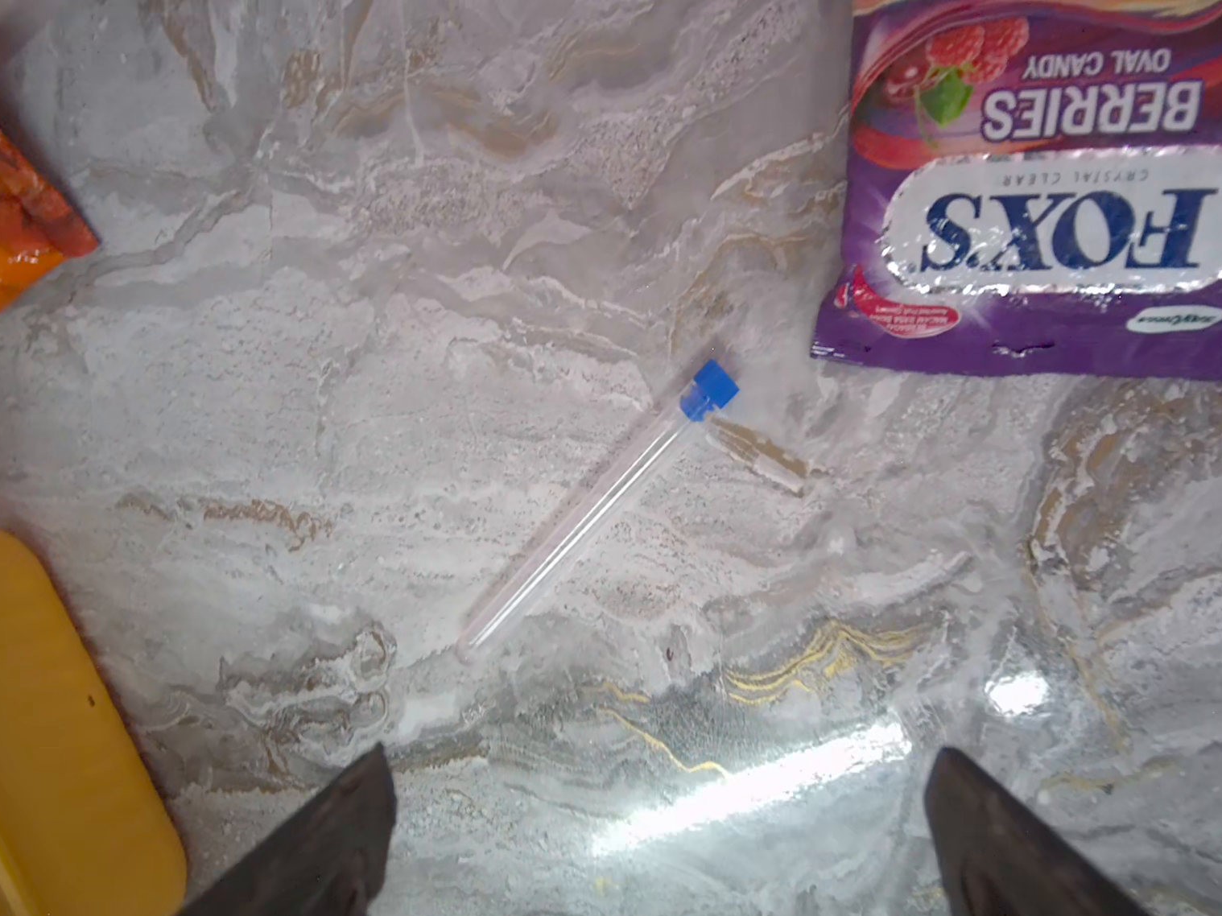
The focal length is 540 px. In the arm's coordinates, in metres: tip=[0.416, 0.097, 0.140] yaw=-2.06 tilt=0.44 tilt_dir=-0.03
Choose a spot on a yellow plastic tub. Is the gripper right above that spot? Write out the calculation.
Yellow plastic tub: pixel (31, 860)
Spot straight below the gripper: (717, 586)
Offset right in the image ≈ -0.278 m
Offset up in the image ≈ -0.113 m
Image right, in the arm's axes = (cos(yaw), sin(yaw)) = (cos(-2.06), sin(-2.06)) = (-0.470, -0.883)
Image up, in the arm's axes = (-sin(yaw), cos(yaw)) = (0.883, -0.470)
Move = offset right × image right + offset up × image up = -0.278 × (-0.470, -0.883) + (-0.113) × (0.883, -0.470) = (0.031, 0.299) m
New position = tip + move = (0.416, 0.097) + (0.031, 0.299) = (0.447, 0.396) m
Distance to move = √(0.031² + 0.299²) = 0.301 m
Lined up (within 0.02 m)? 0.301 ≥ 0.02, so no
